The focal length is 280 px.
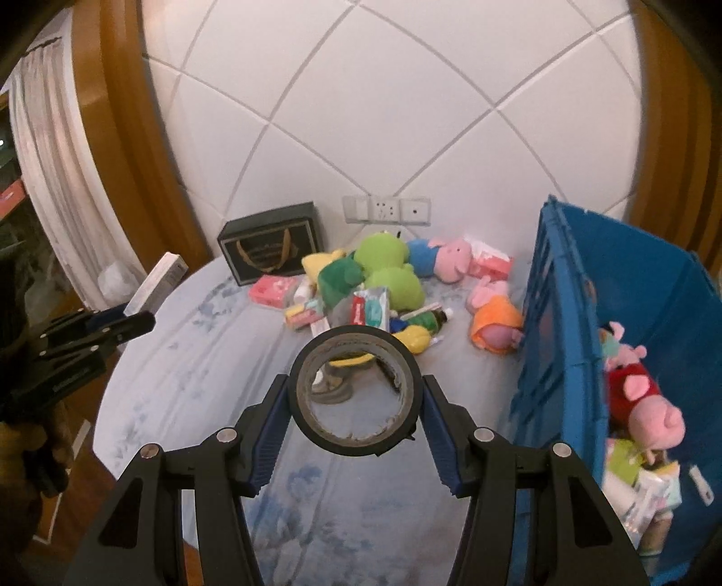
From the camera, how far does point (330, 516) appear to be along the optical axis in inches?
11.32

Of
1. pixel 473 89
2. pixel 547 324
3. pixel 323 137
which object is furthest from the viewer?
pixel 323 137

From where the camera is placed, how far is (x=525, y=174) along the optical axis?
20.36 inches

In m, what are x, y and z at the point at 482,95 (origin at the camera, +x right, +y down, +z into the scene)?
(0.264, -0.453, 0.425)

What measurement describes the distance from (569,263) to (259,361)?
0.497m

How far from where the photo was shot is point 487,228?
0.641 metres

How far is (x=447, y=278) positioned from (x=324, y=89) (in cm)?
54.2

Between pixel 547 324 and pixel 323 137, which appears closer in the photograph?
pixel 547 324

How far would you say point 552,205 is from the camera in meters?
0.360

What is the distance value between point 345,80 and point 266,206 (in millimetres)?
414

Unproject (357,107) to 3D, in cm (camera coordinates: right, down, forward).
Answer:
(-0.7, -44.1, 50.0)

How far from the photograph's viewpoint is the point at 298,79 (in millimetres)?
465

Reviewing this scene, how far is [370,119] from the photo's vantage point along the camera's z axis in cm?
51.7

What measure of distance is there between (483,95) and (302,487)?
2.601 feet

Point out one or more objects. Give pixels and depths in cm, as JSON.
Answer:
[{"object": "blue crate", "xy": [560, 315], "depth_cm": 21.9}, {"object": "black tape roll", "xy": [355, 390], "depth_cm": 46.7}]

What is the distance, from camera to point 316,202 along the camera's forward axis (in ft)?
2.267

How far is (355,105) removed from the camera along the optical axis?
49.7 centimetres

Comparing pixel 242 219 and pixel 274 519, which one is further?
pixel 242 219
